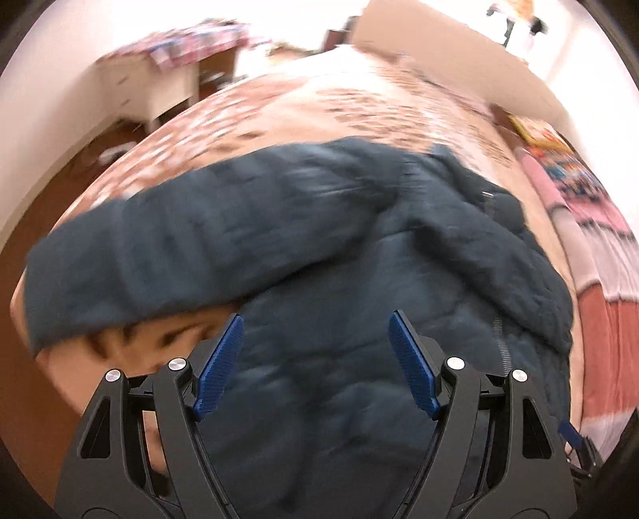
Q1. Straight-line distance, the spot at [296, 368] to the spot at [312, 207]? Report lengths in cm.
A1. 12.1

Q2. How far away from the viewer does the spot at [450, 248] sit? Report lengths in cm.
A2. 23.6

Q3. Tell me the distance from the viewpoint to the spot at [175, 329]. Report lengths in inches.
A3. 6.1

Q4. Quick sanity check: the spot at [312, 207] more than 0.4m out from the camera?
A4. nope

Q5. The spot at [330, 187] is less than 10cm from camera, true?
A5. nope

